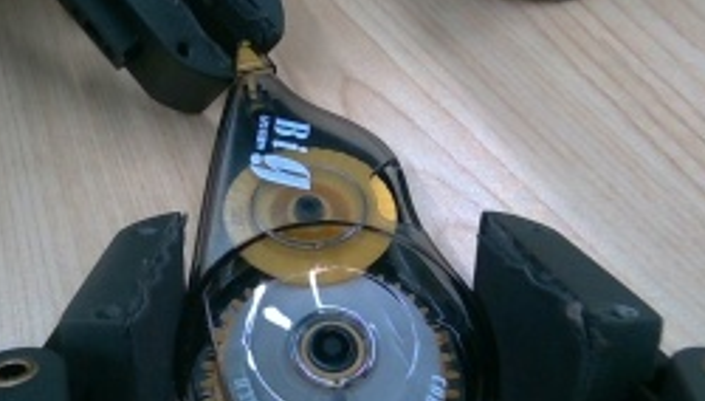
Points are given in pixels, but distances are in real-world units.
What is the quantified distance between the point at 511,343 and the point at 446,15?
0.101 meters

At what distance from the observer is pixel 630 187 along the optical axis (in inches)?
4.96

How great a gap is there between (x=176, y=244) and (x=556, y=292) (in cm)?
4.8

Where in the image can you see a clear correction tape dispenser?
[314, 201]

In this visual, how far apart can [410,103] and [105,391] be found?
0.324 ft

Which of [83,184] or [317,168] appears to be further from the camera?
[83,184]

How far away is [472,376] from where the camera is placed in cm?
8.2

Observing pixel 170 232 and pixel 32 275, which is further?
pixel 32 275

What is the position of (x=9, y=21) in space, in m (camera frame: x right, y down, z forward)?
(-0.103, -0.054, 0.176)

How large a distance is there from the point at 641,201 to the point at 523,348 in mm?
59

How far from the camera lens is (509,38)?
0.500 feet

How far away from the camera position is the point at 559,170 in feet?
0.425

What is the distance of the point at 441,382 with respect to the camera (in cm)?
8.0

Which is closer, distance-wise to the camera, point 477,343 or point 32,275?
point 477,343

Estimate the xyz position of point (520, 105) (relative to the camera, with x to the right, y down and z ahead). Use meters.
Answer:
(0.036, -0.021, 0.140)

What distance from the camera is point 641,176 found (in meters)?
0.127

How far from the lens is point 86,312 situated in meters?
0.064

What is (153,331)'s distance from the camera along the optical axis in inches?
2.77
